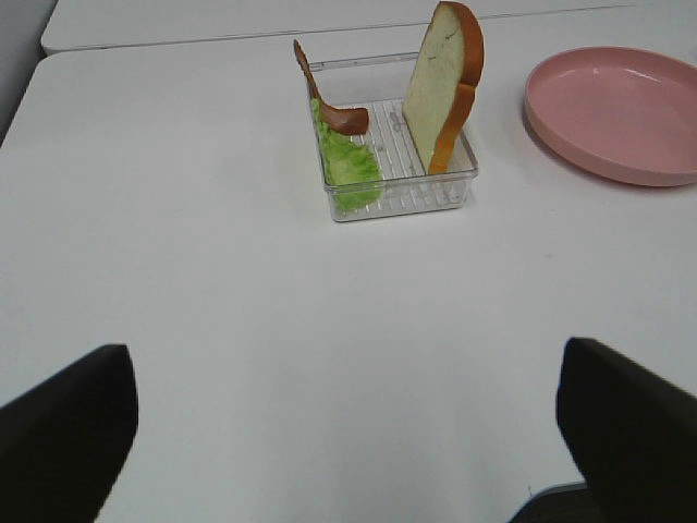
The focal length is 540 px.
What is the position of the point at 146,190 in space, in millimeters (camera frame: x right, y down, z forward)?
(-190, -45, 512)

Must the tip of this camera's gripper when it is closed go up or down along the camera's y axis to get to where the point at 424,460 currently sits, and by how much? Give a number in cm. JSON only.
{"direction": "down", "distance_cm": 11.0}

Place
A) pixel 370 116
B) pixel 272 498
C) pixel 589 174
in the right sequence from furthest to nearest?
1. pixel 370 116
2. pixel 589 174
3. pixel 272 498

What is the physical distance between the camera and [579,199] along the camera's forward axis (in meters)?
0.496

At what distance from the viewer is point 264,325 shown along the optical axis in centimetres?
41.3

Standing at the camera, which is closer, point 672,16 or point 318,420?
point 318,420

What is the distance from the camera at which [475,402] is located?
1.213ft

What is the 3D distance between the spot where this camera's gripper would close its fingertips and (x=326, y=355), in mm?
280

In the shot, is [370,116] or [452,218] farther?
[370,116]

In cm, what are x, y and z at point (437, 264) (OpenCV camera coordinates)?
(7.6, 2.2, 44.9)

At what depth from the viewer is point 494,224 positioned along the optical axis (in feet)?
1.568

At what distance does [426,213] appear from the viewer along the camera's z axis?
48.8 centimetres

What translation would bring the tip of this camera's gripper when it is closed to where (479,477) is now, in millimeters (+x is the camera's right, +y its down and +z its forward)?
(83, 118, 217)

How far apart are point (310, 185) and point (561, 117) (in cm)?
27.4

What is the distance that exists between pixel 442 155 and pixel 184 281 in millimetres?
251

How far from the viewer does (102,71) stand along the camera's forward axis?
646mm

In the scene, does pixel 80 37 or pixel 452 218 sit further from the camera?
pixel 80 37

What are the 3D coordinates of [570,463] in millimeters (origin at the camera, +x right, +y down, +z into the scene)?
(141, 143, 343)

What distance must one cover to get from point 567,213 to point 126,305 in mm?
384

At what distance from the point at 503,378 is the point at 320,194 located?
231 mm

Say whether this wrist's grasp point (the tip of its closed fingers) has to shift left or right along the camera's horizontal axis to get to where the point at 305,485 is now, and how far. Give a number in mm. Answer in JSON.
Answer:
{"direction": "left", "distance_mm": 25}

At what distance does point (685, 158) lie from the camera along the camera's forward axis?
520 millimetres

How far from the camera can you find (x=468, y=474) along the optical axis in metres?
0.339

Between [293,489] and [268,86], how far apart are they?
44.1 cm

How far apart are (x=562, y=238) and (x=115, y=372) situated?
426 mm

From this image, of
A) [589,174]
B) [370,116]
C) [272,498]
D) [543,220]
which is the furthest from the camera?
[370,116]

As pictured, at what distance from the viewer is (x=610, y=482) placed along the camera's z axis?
102 millimetres
